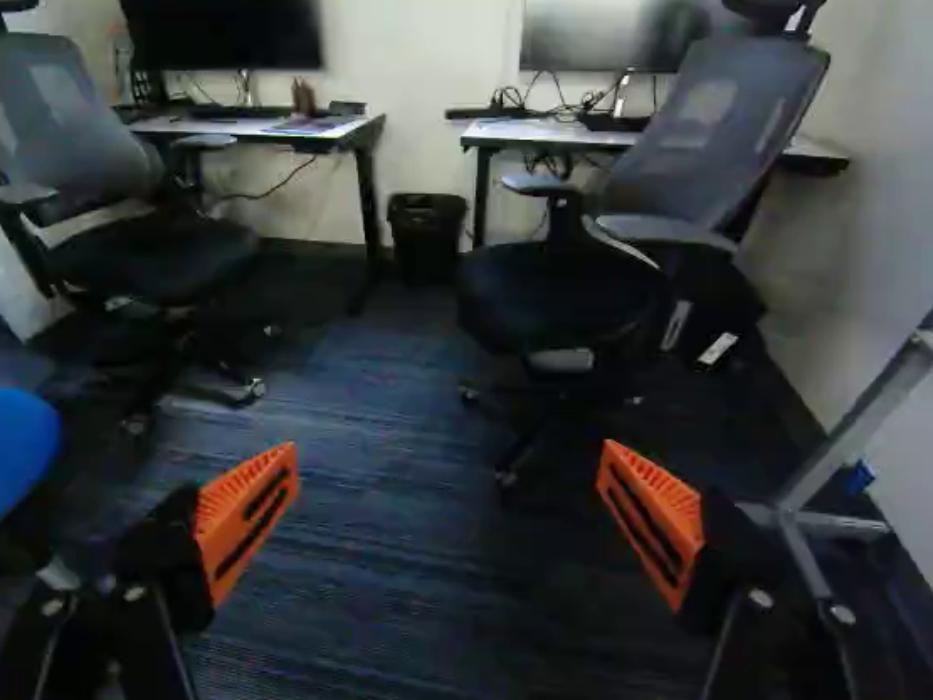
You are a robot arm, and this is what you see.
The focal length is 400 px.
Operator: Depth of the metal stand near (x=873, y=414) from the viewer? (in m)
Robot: The depth is 0.748m.
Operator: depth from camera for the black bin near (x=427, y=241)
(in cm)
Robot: 194.4cm.
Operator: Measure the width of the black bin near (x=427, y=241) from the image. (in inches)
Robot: About 12.3in, judging by the image.
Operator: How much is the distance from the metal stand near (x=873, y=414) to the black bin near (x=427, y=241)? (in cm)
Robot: I'd say 164.3cm.
